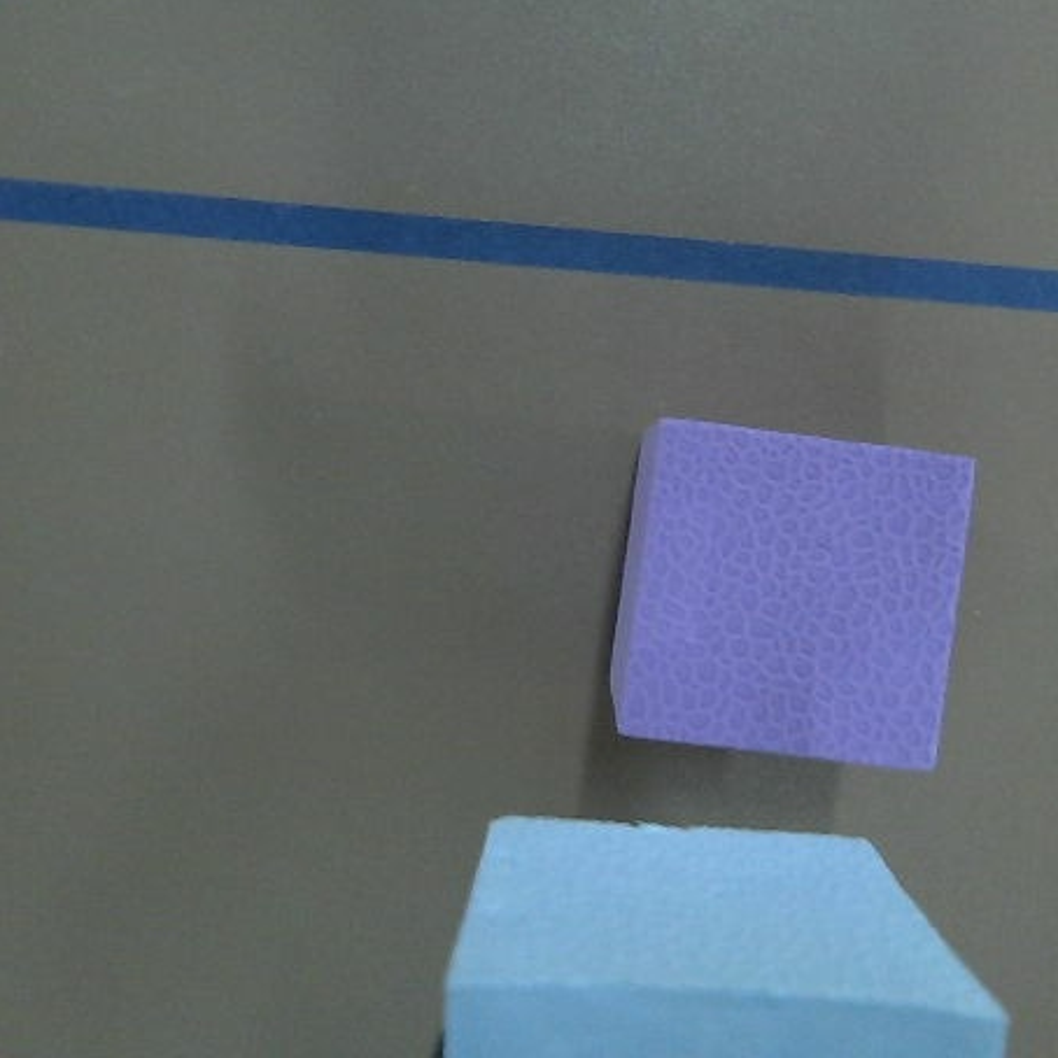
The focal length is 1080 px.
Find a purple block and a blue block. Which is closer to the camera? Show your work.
Purple block: at (795, 562), depth: about 20.2 cm
Blue block: at (616, 940), depth: about 11.9 cm
Comparison: 11.9 < 20.2
Closer: blue block
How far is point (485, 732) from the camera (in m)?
0.262
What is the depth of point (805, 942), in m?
0.121
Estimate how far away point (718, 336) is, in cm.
26.1
